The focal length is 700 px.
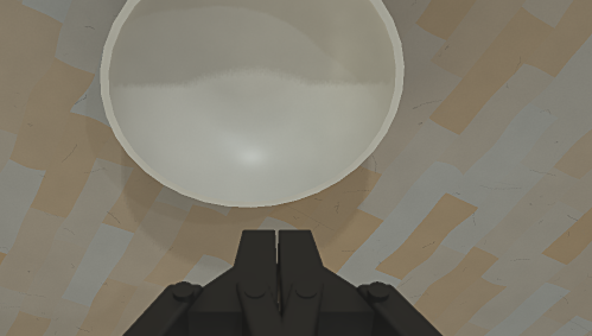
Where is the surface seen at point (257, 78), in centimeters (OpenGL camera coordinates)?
(-1.6, 3.6, -28.8)

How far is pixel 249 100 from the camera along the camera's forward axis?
11.55 inches

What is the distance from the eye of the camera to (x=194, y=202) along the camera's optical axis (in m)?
0.329

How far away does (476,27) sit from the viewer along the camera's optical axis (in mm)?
288

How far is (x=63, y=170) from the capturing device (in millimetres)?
310

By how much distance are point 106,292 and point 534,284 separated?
0.228 m

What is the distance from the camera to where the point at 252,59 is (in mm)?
282

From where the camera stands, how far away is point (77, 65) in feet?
0.919

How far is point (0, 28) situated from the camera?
0.267 metres

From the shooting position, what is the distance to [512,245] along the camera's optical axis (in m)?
0.366

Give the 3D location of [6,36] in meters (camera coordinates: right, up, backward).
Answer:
(-0.114, 0.052, -0.269)
